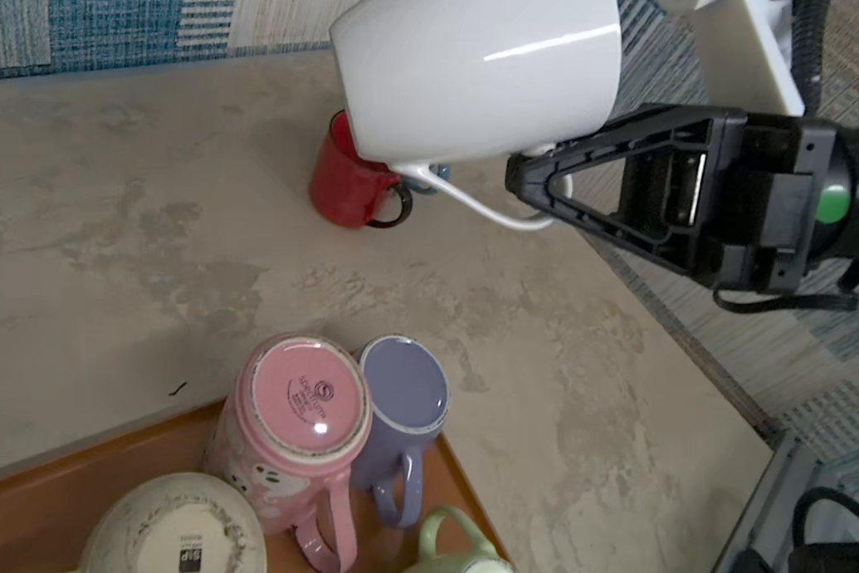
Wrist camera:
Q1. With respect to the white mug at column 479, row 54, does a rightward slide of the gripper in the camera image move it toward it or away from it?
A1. toward it

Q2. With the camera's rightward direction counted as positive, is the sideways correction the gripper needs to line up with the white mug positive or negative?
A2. positive

